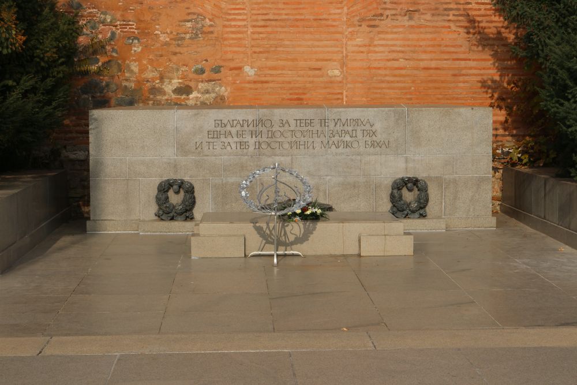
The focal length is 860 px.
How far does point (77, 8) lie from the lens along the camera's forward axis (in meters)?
16.2

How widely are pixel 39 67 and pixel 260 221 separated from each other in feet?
18.0

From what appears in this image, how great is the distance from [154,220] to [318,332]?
22.1 ft

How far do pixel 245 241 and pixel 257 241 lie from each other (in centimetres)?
17

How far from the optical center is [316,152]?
46.7ft

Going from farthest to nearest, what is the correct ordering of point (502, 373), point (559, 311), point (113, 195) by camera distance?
1. point (113, 195)
2. point (559, 311)
3. point (502, 373)

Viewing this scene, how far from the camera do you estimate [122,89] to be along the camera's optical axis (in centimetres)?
1628

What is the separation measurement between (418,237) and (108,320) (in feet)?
20.6

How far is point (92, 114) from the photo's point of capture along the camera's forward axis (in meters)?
14.1

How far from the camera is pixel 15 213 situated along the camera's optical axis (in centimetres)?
1173

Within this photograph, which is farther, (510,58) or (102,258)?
(510,58)

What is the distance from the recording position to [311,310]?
8828mm

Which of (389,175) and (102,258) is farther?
(389,175)

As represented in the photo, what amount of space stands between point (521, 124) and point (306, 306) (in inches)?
356

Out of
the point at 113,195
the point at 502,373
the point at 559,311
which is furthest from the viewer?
the point at 113,195

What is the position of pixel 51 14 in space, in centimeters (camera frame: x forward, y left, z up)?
(1512, 419, 313)

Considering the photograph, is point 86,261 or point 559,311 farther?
point 86,261

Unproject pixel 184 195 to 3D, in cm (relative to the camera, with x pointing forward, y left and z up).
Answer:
(1412, 172, -5)

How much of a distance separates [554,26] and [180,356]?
9.45 meters

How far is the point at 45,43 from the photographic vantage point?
1473 cm

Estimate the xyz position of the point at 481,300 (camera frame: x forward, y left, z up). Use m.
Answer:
(9.25, -2.08, -1.16)

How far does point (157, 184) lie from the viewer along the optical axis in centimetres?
1416

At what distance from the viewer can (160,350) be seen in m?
7.43
